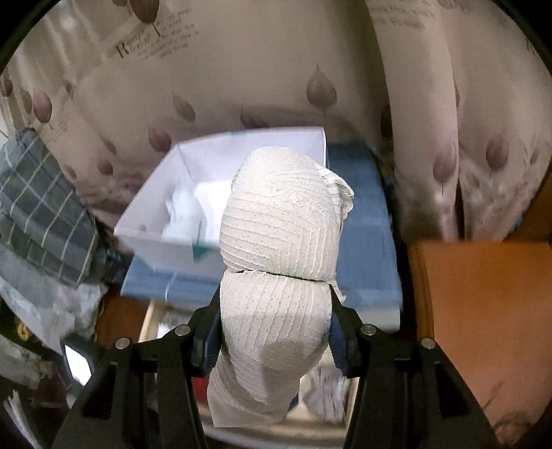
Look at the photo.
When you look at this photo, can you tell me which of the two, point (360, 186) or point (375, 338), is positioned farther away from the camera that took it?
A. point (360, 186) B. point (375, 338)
A
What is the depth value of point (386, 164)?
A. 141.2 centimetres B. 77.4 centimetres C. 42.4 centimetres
C
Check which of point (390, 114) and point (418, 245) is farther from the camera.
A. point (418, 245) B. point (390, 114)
B
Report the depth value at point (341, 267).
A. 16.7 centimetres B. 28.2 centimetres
B
